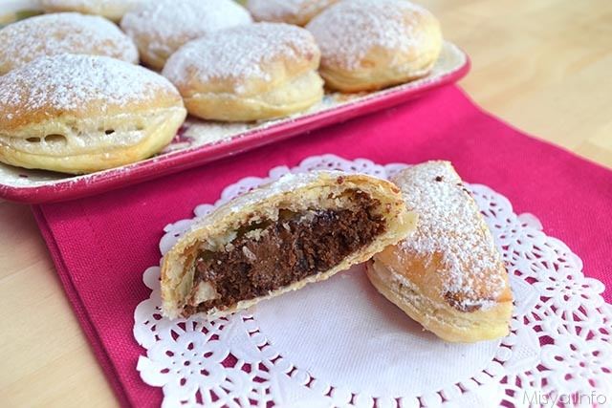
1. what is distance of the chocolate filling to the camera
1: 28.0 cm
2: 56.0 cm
1
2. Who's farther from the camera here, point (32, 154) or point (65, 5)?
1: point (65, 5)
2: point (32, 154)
1
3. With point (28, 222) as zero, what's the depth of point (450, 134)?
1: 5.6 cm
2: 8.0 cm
1
